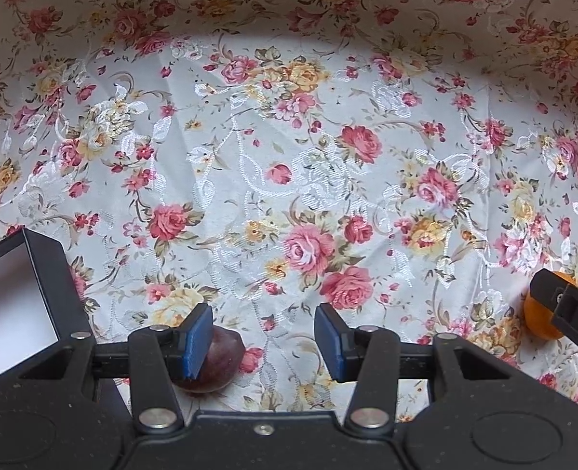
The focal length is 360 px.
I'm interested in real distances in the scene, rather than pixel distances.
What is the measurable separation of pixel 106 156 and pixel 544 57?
0.34 meters

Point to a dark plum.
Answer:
(214, 362)

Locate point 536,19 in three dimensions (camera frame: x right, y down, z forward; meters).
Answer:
(0.187, -0.156, 0.183)

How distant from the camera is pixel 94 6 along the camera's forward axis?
21.2 centimetres

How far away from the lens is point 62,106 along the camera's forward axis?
0.22 meters

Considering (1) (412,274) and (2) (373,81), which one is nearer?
(1) (412,274)

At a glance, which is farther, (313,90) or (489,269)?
(313,90)

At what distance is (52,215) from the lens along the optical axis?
19.6cm

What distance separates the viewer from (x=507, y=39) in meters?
0.21

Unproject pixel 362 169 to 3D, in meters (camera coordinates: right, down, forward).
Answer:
(0.044, -0.039, 0.210)

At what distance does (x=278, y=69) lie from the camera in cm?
22.5

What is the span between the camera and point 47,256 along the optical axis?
158 millimetres

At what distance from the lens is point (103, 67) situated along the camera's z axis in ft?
0.74

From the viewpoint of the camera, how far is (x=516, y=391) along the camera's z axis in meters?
0.06

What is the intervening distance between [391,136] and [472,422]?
0.19 metres

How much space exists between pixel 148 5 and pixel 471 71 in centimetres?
25.8

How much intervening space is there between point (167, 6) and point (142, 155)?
0.417 ft

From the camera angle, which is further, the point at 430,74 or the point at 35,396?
the point at 430,74
